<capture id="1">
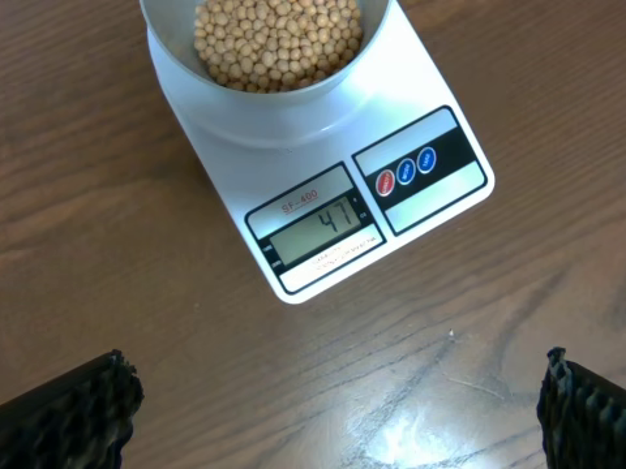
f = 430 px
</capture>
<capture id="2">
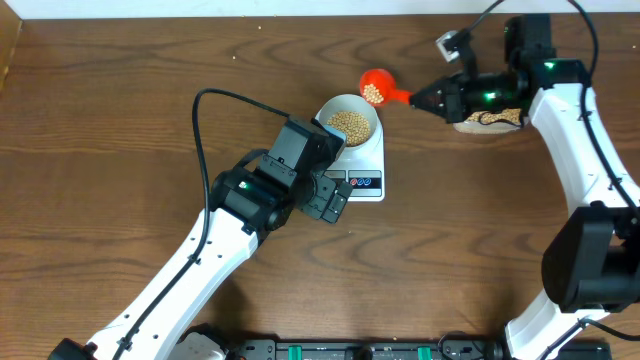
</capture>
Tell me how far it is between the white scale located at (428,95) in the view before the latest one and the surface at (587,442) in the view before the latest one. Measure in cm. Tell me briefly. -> Roughly 21.2 centimeters.
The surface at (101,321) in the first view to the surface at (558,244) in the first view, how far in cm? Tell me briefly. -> Somewhere around 29.3 centimeters.
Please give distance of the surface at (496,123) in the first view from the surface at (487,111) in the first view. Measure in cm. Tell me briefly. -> Straight line: 1.0 centimeters.
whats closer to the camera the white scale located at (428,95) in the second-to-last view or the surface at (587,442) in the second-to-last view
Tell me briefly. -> It looks like the surface at (587,442) in the second-to-last view is nearer.
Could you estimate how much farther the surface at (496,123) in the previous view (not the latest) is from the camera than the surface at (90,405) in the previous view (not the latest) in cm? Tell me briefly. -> 18.6 centimeters behind.
